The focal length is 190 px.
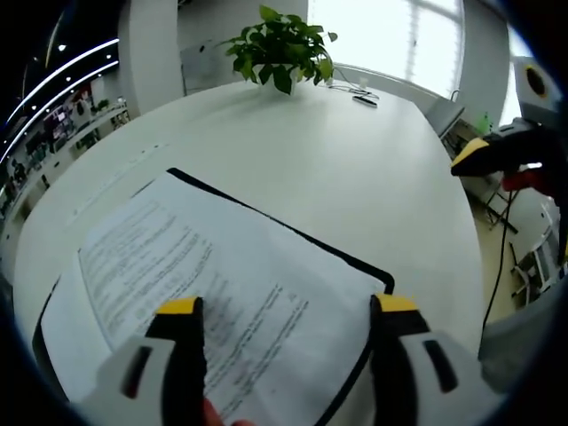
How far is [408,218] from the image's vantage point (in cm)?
18.8

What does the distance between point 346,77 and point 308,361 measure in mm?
2304

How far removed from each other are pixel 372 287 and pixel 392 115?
0.663m

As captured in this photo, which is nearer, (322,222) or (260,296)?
(260,296)

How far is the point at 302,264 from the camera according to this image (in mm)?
136

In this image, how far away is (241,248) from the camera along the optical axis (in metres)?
0.146

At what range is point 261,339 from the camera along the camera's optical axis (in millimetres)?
98

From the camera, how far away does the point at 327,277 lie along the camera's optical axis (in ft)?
0.422

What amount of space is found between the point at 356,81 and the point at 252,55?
1736 mm

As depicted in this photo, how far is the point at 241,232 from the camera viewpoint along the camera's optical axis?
0.514 ft

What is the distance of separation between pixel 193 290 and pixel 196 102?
748 mm

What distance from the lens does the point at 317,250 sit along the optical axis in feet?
0.476

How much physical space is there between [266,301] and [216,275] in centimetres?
4.3

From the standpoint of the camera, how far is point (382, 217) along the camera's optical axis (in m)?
0.188

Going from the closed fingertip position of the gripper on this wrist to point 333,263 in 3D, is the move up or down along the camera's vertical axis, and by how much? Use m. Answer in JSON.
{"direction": "up", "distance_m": 0.020}

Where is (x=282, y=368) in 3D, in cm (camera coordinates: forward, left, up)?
(8.4, 0.2, -9.4)

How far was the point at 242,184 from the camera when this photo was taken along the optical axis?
0.220 metres

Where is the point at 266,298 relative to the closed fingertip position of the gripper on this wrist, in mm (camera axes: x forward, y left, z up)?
(2, 17, 0)

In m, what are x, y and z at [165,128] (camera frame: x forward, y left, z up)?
(0.394, 0.329, 0.231)

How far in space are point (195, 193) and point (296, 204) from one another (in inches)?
4.52

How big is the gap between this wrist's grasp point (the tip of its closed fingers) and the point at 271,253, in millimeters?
42

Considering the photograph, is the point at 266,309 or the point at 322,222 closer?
the point at 266,309

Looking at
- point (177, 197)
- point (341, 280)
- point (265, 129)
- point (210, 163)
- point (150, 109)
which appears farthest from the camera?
point (150, 109)

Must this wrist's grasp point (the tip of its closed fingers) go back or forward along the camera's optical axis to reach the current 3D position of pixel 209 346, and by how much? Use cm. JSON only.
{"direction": "back", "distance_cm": 2.4}

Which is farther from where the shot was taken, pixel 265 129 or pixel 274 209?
pixel 265 129

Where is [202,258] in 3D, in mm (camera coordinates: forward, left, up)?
(138, 68, -37)

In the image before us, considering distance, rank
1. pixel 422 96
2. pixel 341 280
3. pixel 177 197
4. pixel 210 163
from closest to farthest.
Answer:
pixel 341 280
pixel 177 197
pixel 210 163
pixel 422 96
